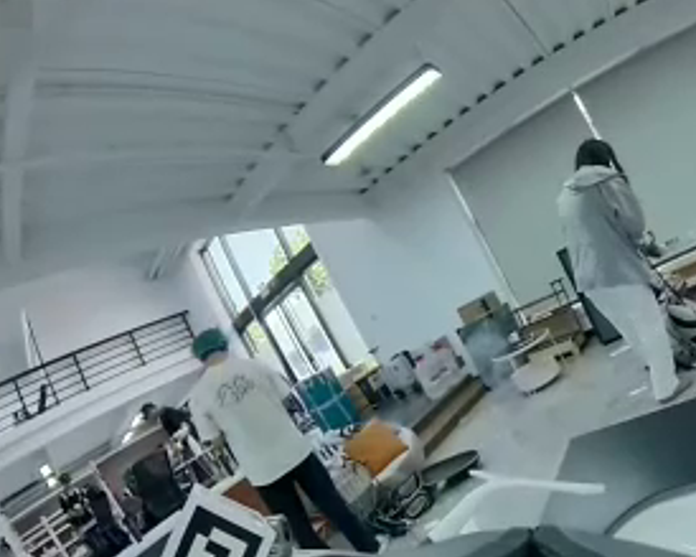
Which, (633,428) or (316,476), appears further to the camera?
(316,476)

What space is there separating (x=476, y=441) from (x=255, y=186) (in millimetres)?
2912

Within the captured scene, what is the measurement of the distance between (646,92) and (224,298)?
24.549 feet

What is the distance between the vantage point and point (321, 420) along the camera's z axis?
513.0 cm

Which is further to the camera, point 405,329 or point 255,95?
point 405,329

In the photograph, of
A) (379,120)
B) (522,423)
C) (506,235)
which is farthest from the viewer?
(506,235)

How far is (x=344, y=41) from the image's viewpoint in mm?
2594

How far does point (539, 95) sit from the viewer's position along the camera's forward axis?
363.2 centimetres

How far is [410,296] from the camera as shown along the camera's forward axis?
5192 mm

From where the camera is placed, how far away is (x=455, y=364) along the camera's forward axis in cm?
465.0

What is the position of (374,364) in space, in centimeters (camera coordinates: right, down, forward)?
(35.2, 126.6, 575.9)

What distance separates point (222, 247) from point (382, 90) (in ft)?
16.41

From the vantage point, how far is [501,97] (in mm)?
3905

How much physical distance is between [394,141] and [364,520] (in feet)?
12.09

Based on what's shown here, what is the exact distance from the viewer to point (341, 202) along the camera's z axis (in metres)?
5.02

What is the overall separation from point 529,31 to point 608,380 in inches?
124.18

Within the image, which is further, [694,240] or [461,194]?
[461,194]

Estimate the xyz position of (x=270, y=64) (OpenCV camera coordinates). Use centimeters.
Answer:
(-57.6, -135.8, 256.1)

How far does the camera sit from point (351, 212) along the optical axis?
5141 mm

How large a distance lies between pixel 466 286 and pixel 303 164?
2311 mm

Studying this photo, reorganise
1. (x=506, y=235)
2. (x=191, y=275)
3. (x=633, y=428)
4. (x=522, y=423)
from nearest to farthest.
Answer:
(x=633, y=428)
(x=522, y=423)
(x=506, y=235)
(x=191, y=275)

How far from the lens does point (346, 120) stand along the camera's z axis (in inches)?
138.85

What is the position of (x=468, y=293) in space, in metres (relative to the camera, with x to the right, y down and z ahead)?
(1.453, 0.172, 4.634)
